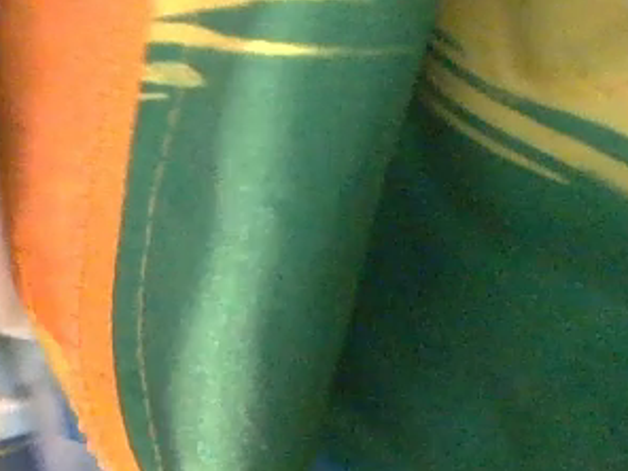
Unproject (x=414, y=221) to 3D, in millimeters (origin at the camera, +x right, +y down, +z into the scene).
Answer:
(11, -1, 99)

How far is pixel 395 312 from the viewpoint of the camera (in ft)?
0.330

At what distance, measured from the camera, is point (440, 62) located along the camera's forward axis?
0.093m

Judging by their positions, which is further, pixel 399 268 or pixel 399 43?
pixel 399 268

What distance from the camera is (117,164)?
0.088m

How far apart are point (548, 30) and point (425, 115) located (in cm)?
1.6

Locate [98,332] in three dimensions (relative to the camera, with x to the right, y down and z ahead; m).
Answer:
(-0.024, 0.011, 0.092)

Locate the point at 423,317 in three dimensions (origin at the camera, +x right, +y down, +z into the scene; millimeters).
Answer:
(13, 10, 99)

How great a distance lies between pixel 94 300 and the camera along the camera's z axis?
9.2cm

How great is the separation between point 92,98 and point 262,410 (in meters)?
0.038

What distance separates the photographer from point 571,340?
3.61 inches

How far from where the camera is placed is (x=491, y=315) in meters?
0.095

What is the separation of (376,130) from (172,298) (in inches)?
1.05

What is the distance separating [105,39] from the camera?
3.41 inches

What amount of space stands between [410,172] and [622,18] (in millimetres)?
27

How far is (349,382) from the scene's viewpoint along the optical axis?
104 millimetres

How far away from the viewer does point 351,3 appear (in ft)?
0.247

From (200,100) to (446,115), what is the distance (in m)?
0.029
